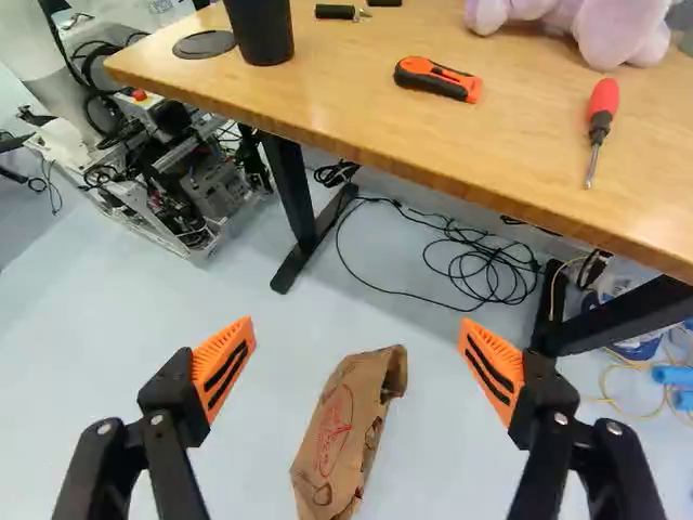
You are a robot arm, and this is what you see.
Question: Find the depth of the orange-and-black knife @ [440, 81]. (Unit: centimetres) Leave out the unit.
Answer: 28.8

Question: How far into the scene is the spot at pixel [375, 462], counting from the camera? (Unit: centimetres) Leave out the unit.
Answer: 69.9

Question: Looking at this photo, what's the depth of the light wooden counter @ [324, 88]? (Unit: centimetres) Leave out the unit.
Answer: 30.0

